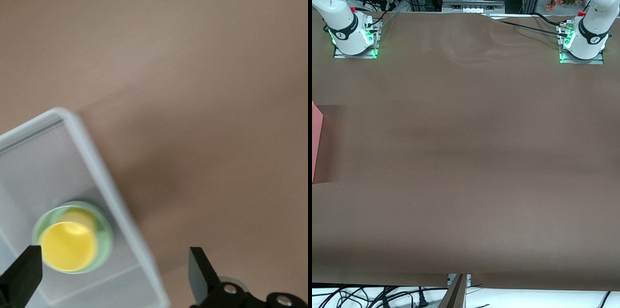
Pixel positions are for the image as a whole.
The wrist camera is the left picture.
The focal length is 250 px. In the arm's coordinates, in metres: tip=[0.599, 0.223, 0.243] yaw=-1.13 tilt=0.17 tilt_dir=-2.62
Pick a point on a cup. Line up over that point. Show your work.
Cup: at (69, 246)
Going straight down, the gripper lands at: (123, 157)
Offset right in the picture ≈ -0.075 m
Offset up in the picture ≈ -0.100 m
Picture right, in the arm's axes = (cos(yaw), sin(yaw)) = (cos(-1.13), sin(-1.13)) = (0.427, -0.904)
Picture up, in the arm's axes = (-sin(yaw), cos(yaw)) = (0.904, 0.427)
Move = offset right · picture right + offset up · picture up = -0.075 · (0.427, -0.904) + (-0.100) · (0.904, 0.427) = (-0.122, 0.025) m
Goal = tip + move = (0.599, 0.223) + (-0.122, 0.025) = (0.477, 0.248) m
Distance to move = √((-0.122)² + 0.025²) = 0.125 m
Already lined up (within 0.02 m)? 0.125 ≥ 0.02, so no
